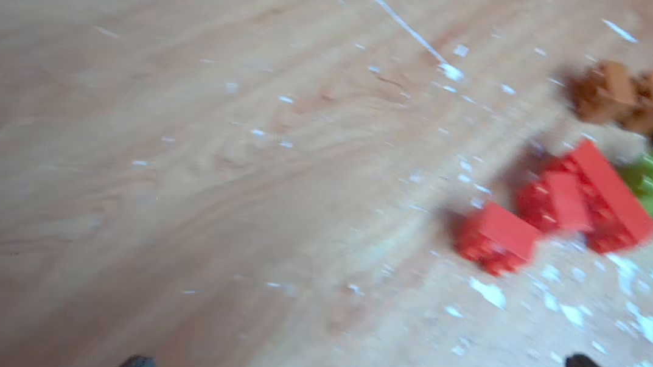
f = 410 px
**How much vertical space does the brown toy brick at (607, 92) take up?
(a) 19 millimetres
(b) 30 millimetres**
b

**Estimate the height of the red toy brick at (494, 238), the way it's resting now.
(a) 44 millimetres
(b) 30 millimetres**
b

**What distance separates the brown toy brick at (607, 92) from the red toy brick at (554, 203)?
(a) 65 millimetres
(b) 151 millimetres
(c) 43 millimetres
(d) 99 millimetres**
d

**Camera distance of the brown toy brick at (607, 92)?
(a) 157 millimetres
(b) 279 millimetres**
b

